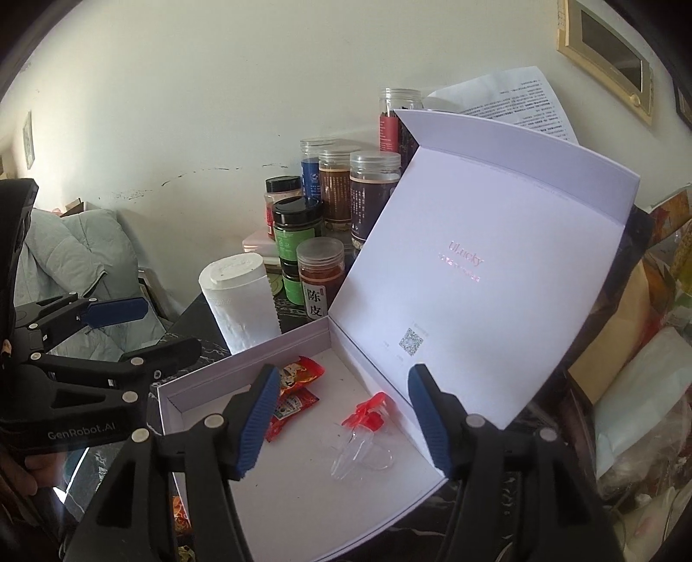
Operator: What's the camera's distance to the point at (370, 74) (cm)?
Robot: Approx. 29 cm
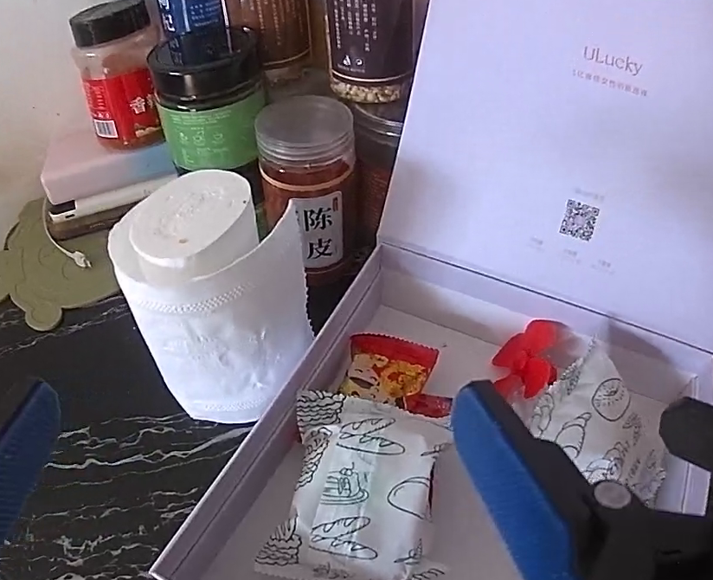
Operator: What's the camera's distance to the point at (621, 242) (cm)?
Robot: Approx. 27 cm
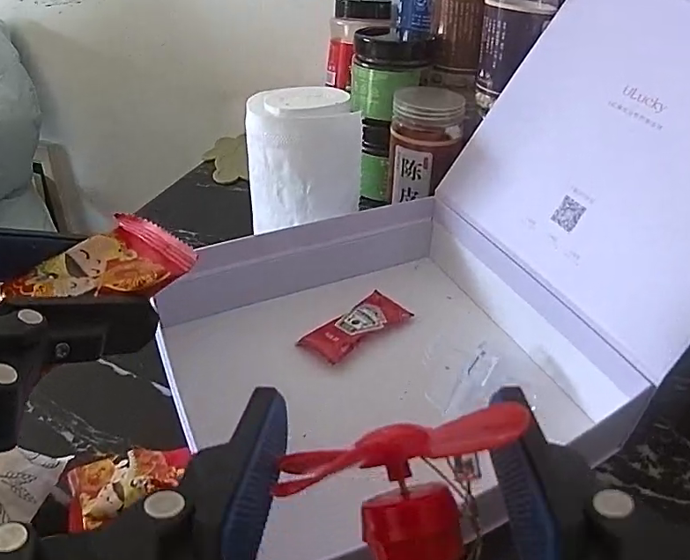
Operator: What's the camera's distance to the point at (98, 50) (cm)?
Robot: Approx. 71 cm
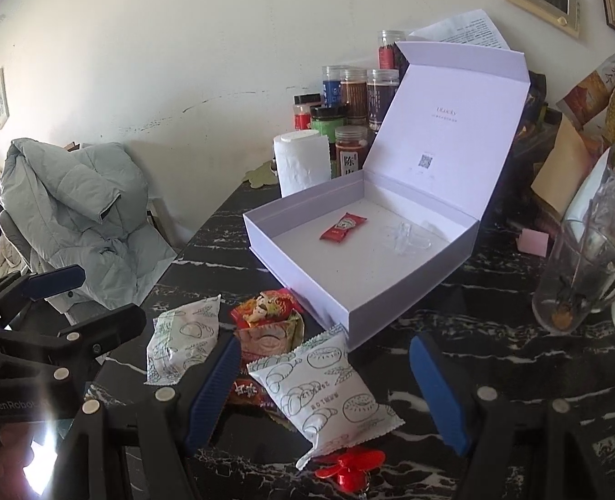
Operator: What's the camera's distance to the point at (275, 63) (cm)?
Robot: Approx. 55 cm
